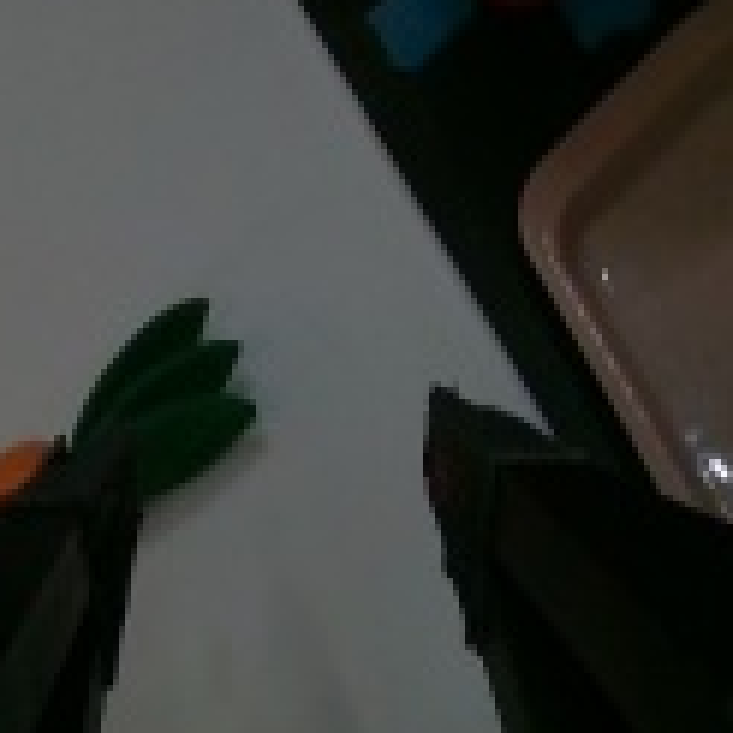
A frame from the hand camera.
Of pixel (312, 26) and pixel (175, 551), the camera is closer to pixel (175, 551).
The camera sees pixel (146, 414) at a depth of 0.27 m.
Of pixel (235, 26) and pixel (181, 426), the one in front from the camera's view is pixel (181, 426).
